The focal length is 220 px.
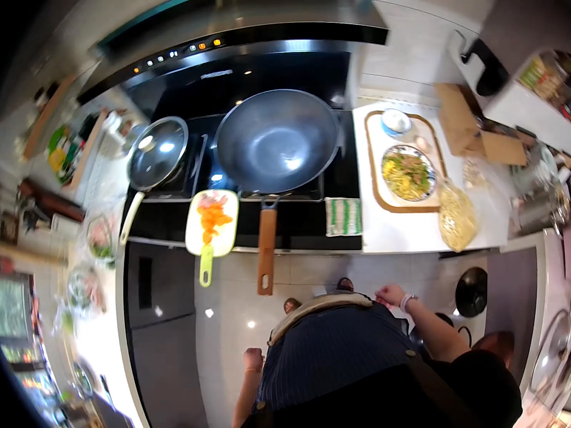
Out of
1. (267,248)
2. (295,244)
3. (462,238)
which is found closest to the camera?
(267,248)

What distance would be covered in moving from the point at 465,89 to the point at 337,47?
1.625ft

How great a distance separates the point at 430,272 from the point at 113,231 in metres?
1.75

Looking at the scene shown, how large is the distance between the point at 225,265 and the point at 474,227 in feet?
4.53

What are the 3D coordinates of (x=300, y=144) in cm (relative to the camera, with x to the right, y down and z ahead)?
(3.9, -19.6, 60.2)

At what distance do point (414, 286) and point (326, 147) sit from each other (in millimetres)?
1171

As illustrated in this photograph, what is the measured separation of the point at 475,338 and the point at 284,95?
5.021 ft

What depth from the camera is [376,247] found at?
0.57 metres

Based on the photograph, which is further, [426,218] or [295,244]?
[295,244]

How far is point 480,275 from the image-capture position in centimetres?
106.8

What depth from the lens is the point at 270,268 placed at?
43.3 centimetres

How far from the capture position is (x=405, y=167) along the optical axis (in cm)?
59.2

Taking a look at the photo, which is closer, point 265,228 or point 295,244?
point 265,228

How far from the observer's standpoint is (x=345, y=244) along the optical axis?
0.78 metres

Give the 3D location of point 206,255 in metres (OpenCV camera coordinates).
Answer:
(-0.237, 0.124, 0.621)

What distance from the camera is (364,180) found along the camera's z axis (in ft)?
2.09

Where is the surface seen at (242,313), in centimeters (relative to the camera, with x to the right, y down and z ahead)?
(-31.2, 68.1, 138.4)

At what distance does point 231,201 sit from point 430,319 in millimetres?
638

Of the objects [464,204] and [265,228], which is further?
[464,204]

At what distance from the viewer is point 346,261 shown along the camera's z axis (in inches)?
50.68

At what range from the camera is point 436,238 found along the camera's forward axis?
55.3cm

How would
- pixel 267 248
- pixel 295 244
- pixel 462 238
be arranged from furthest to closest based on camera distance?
pixel 295 244
pixel 462 238
pixel 267 248

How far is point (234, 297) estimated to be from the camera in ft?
4.57
